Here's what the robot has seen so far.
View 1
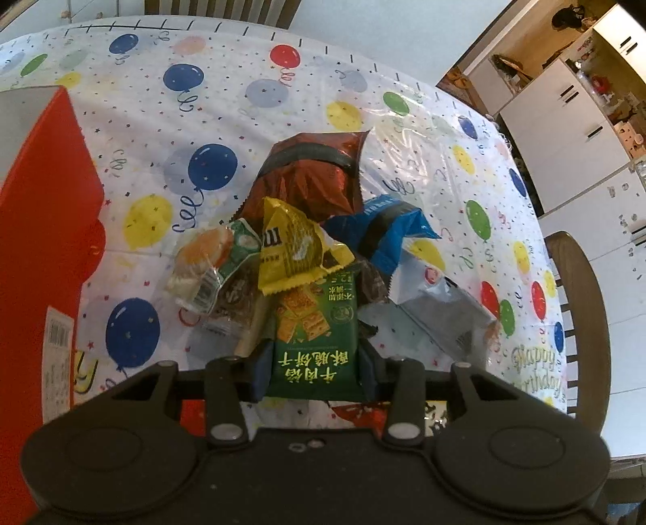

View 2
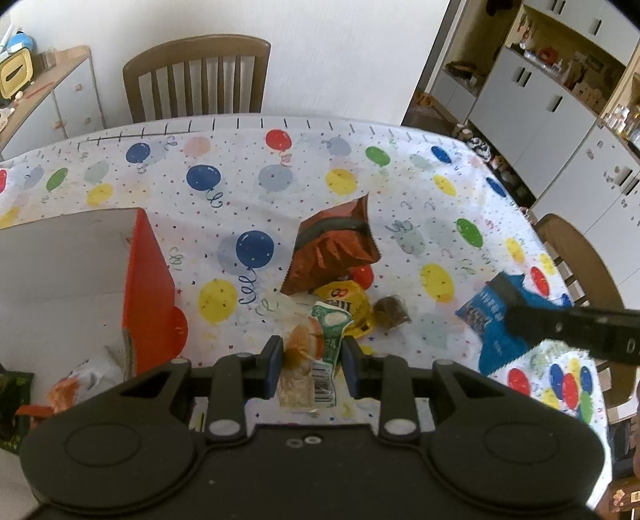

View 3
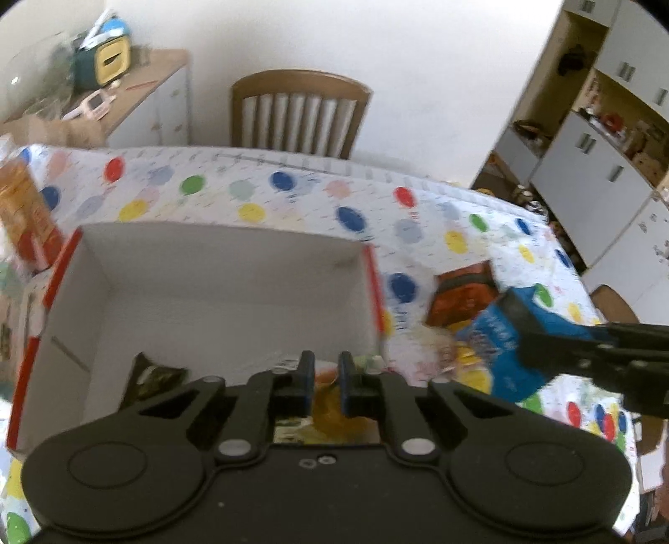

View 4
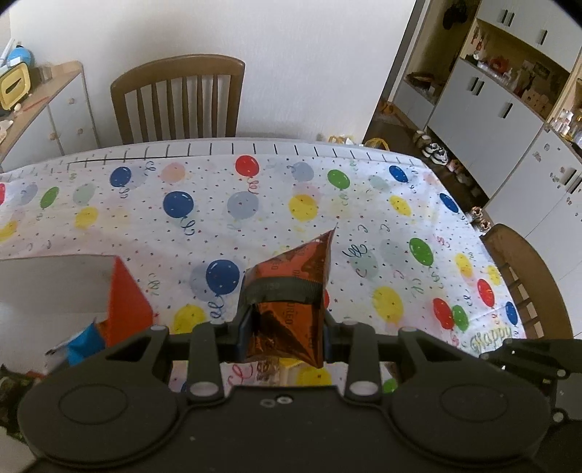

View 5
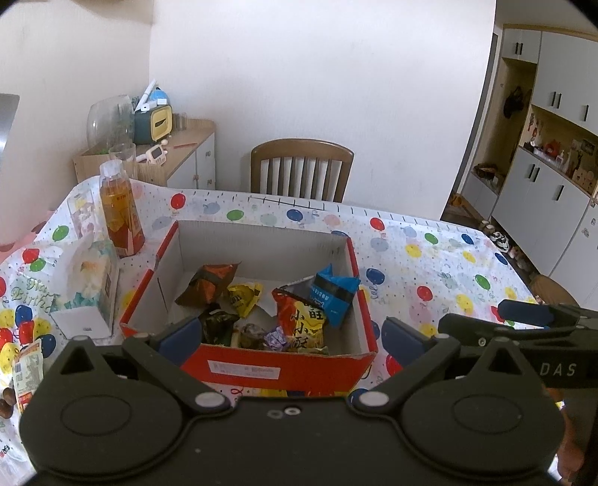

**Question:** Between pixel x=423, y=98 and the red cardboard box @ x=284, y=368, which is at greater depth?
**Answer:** Pixel x=423, y=98

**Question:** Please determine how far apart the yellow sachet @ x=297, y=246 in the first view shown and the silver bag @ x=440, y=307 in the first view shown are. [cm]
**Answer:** 11.5 cm

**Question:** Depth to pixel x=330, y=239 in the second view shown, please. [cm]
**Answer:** 24.1 cm

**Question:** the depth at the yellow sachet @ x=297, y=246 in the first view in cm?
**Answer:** 17.1 cm

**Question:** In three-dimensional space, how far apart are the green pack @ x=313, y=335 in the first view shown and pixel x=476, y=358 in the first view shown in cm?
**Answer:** 15.0 cm

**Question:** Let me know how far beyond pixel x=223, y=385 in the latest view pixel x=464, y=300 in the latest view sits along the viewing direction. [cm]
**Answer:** 17.1 cm

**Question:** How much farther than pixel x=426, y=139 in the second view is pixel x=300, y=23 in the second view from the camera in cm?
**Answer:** 24.2 cm

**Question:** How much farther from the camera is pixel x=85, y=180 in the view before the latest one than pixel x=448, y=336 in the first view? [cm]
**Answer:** 11.9 cm

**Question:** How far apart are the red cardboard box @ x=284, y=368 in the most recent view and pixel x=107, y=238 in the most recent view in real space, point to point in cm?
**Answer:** 41.5 cm

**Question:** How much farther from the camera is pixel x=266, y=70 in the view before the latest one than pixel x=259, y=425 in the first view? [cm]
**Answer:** 70.0 cm

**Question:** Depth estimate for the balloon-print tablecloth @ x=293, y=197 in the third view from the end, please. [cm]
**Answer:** 44.2 cm

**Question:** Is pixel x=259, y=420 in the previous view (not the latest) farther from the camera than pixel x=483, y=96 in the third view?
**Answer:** No

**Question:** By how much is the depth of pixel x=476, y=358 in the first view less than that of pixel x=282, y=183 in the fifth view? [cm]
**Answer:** 96.2 cm

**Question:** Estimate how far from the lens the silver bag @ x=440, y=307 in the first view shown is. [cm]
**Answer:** 20.8 cm

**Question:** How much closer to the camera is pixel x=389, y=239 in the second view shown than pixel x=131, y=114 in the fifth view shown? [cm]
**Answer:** 43.8 cm

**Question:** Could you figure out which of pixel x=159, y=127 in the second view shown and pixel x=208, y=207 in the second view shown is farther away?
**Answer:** Pixel x=159, y=127 in the second view shown

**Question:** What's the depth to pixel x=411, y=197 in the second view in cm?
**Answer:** 38.4 cm

